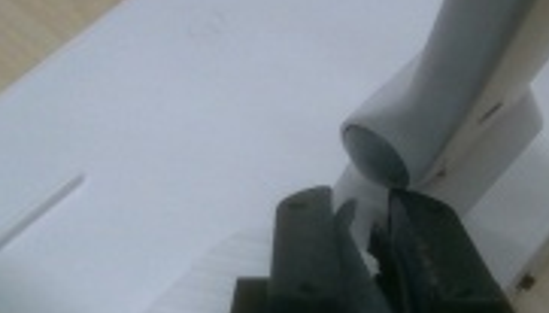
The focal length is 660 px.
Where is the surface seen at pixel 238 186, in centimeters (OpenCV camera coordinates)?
(-0.7, 0.6, 13.7)

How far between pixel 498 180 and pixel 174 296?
0.063m

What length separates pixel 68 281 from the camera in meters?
0.130

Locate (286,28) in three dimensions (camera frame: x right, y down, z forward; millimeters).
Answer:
(3, -31, 163)

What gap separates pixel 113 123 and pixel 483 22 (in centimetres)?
10.8

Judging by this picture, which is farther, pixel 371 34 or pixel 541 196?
pixel 371 34

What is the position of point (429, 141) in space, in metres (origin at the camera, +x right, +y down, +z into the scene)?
(0.019, -0.002, 0.080)

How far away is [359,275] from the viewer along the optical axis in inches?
3.55

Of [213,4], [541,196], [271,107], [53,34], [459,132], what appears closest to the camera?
[459,132]

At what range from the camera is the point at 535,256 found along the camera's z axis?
11.3cm

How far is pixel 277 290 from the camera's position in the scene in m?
0.074

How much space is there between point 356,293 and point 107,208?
0.069 metres

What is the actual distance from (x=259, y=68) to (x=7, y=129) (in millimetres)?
61

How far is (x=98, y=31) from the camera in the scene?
17.4 centimetres

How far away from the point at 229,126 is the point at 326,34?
3.4 centimetres

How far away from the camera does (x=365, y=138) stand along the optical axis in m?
0.086

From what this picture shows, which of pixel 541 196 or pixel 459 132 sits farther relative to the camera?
pixel 541 196

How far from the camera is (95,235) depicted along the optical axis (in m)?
0.135

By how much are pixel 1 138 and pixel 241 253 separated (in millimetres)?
70

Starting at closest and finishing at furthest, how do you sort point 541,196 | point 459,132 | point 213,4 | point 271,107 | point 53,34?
point 459,132
point 541,196
point 271,107
point 213,4
point 53,34

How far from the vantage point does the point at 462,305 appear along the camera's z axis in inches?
2.75

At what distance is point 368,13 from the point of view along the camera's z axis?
0.532ft

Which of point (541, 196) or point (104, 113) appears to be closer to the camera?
point (541, 196)
